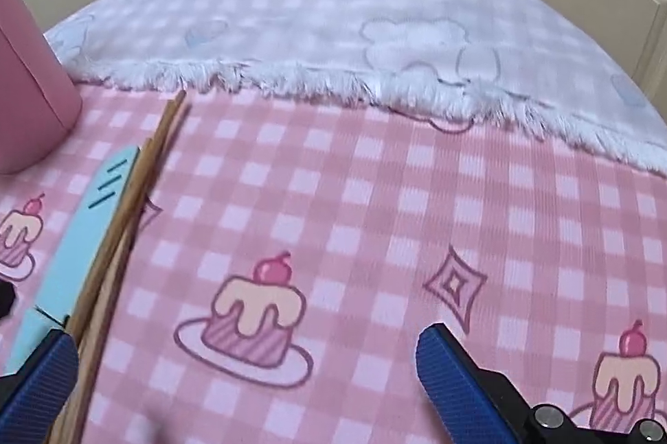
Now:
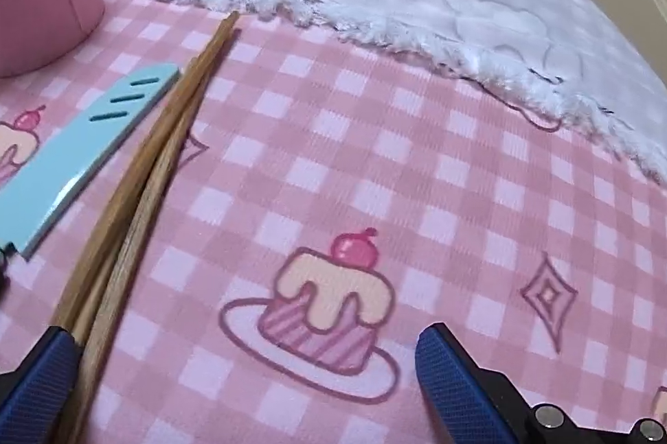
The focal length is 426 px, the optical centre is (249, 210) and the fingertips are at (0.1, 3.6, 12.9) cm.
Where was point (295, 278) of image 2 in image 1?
[227, 299]
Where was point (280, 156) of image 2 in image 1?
[215, 206]
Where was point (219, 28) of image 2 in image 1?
[166, 108]
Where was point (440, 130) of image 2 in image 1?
[347, 158]
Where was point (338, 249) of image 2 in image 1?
[259, 272]
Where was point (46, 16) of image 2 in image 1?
[32, 121]
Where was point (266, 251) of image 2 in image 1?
[206, 282]
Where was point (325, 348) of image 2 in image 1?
[252, 349]
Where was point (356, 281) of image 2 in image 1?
[273, 295]
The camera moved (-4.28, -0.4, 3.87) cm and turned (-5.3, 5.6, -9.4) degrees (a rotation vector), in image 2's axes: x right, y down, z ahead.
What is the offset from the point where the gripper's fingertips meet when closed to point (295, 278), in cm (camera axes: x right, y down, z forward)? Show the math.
Match in image 1: (227, 299)
Lens distortion: small
Without the rotation = (227, 299) rotated by (5.3, -5.6, 9.4) degrees = (175, 251)
Parallax in x = 175 - 295 = -120 px
Pixels from centre = 175 - 249 = -74 px
Depth = (focal length * move right - pixels from centre * move ahead) / parallax = (426 * (-4.28) - (-74) * 3.87) / (-120) = (-1823.28 - (-286.38)) / (-120) = -1536.9 / (-120) = 12.8 cm
Right of the camera = (x - centre x) * depth / focal length = (295 - 249) * 12.8 / 426 = 1.4 cm
Down from the camera = (y - centre y) * depth / focal length = (278 - 210) * 12.8 / 426 = 2.0 cm
From the fingertips = (right, down, depth) - fingertips = (1.4, 2.0, 12.8) - (0.1, 3.6, 12.9) = (1.3, -1.6, -0.1) cm
Between the fingers? maybe
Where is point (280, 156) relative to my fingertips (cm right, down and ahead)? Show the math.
Match in image 1: (215, 206)
Lens distortion: small
Without the rotation = (215, 206) rotated by (5.3, -5.6, 9.4) degrees = (177, 157)
Parallax in x = 177 - 280 = -103 px
Pixels from centre = 177 - 249 = -72 px
Depth = (focal length * move right - pixels from centre * move ahead) / parallax = (426 * (-4.28) - (-72) * 3.87) / (-103) = (-1823.28 - (-278.64)) / (-103) = -1544.64 / (-103) = 15.0 cm
Right of the camera = (x - centre x) * depth / focal length = (280 - 249) * 15.0 / 426 = 1.1 cm
Down from the camera = (y - centre y) * depth / focal length = (156 - 210) * 15.0 / 426 = -1.9 cm
From the fingertips = (right, down, depth) - fingertips = (1.1, -1.9, 15.0) - (0.1, 3.6, 12.9) = (1.0, -5.5, 2.1) cm
Between the fingers? no
